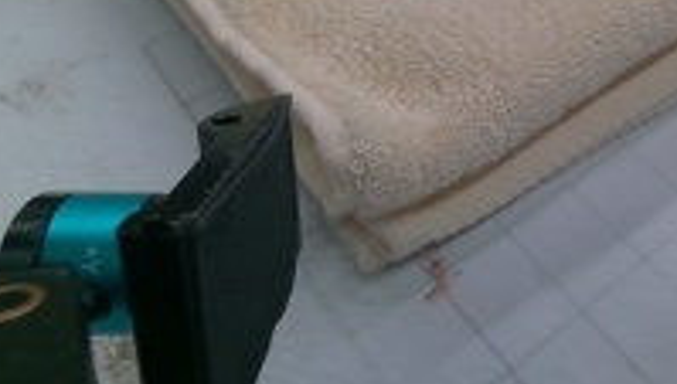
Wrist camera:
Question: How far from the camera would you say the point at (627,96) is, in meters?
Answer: I'd estimate 0.167 m.

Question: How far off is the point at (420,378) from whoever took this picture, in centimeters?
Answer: About 14.2 cm.

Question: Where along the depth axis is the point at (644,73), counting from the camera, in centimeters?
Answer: 16.7 cm, roughly.

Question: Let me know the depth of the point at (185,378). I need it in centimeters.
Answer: I'd estimate 7.6 cm.

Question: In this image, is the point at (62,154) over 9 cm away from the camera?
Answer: Yes

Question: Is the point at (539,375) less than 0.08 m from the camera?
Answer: No

